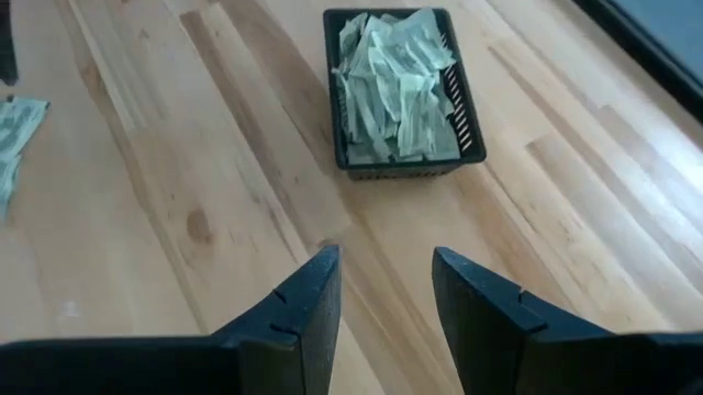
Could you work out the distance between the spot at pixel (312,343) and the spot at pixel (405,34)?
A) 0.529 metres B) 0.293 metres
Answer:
B) 0.293 metres
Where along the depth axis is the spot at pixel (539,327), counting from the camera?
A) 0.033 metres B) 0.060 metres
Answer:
B) 0.060 metres
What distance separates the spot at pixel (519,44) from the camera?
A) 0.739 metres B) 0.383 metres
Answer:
B) 0.383 metres
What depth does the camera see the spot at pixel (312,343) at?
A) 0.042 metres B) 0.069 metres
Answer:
B) 0.069 metres
